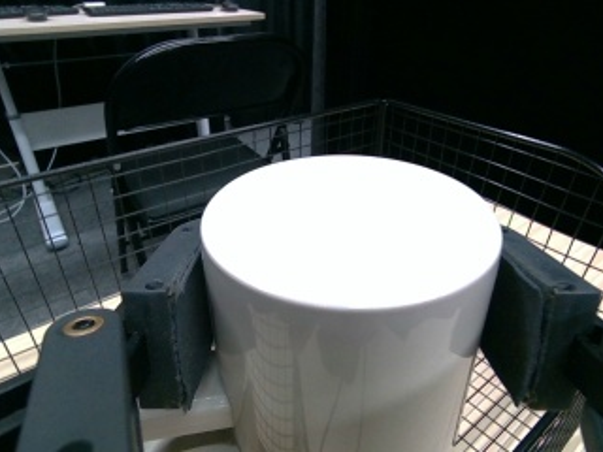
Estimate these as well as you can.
Measured in 3D, the distance from the white cup near [349, 283] to the spot at [89, 189] is 211.3 cm.
distance from the spot at [245, 319] to the spot at [189, 245] is roughly 2.9 cm
In the comparison between the spot at [89, 189] and the spot at [334, 381], the closer to the camera is the spot at [334, 381].
The depth of the spot at [509, 255] is 7.8 cm.
Out of the spot at [174, 119] and the spot at [308, 257], closest to the camera is the spot at [308, 257].
